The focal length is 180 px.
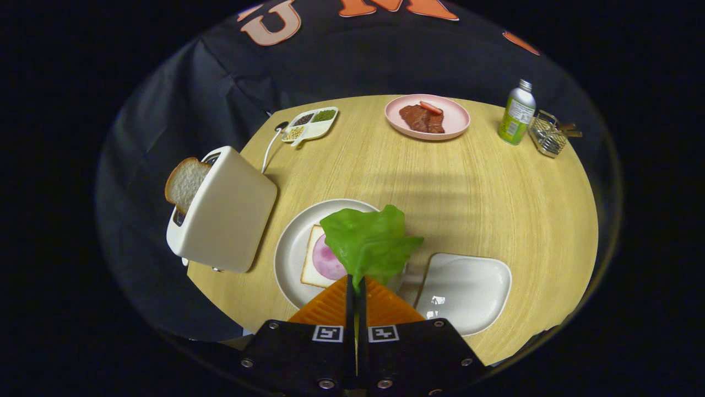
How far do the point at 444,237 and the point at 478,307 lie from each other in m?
0.14

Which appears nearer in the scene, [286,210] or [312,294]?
[312,294]

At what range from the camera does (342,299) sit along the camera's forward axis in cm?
10.4

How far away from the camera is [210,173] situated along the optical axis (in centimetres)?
20.1

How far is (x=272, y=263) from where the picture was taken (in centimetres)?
28.6

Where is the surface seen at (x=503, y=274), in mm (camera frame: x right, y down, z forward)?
(208, 113, 176)

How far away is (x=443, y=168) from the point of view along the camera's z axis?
0.974 ft

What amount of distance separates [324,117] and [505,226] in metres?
0.53

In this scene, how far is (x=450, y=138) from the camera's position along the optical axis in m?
0.31

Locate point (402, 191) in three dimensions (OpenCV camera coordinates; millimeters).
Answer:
(76, -29, 299)

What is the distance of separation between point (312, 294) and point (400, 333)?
0.21 metres

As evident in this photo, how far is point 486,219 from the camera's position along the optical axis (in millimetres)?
232

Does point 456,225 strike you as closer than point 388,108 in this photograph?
Yes

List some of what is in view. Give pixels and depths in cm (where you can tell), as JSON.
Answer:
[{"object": "bottle", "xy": [516, 113]}, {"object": "leafy greens", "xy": [370, 242]}, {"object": "pink plate", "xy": [457, 120], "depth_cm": 33.4}, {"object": "small divided dish", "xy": [312, 124], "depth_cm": 44.5}, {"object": "toaster", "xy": [228, 212], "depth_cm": 22.9}, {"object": "white tray", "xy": [467, 289], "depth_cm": 18.7}]

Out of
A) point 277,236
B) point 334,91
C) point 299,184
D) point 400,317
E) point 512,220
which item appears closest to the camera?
point 400,317

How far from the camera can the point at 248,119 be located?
74.9 cm

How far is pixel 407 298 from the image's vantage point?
215mm

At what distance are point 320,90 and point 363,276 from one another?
2.766 feet
